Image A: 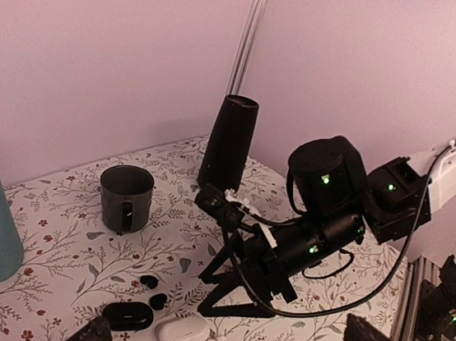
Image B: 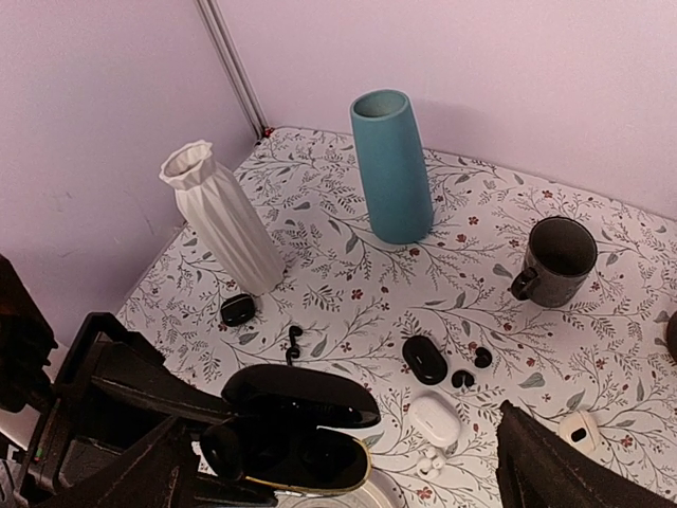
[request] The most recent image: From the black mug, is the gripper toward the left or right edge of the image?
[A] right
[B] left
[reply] [B] left
